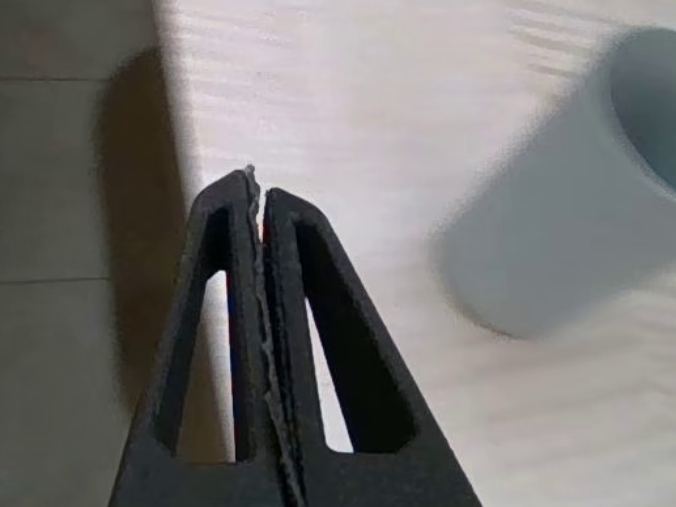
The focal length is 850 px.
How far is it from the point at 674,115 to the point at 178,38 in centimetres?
20.1

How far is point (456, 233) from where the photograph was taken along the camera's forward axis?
14.14 inches

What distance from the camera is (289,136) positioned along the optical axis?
37.5 centimetres

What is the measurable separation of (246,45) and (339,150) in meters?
0.066

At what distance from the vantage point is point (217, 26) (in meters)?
0.390

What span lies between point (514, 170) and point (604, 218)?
1.61 inches

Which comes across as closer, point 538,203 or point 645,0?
point 538,203

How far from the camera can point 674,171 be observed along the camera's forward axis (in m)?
0.338

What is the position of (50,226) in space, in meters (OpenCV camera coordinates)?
(-0.408, -0.038, 1.164)

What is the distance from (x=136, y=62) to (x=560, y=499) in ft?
3.795

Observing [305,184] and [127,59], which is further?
[127,59]

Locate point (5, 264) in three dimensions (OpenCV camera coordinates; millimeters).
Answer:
(-453, 15, 1110)

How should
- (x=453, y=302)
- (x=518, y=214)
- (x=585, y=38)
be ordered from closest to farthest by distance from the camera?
1. (x=518, y=214)
2. (x=453, y=302)
3. (x=585, y=38)

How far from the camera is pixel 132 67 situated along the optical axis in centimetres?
134.2

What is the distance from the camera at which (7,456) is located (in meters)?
1.002

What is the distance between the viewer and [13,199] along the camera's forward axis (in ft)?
3.801

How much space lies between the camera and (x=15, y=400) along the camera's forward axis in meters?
1.035

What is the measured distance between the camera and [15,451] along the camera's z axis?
1.008 metres

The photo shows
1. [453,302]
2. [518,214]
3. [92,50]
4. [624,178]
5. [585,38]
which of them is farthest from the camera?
[92,50]

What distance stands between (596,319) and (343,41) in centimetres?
17.0

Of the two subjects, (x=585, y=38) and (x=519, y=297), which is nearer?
(x=519, y=297)

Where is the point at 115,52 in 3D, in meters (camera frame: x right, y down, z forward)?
(-0.365, -0.332, 1.362)

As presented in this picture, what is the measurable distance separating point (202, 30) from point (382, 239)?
126mm
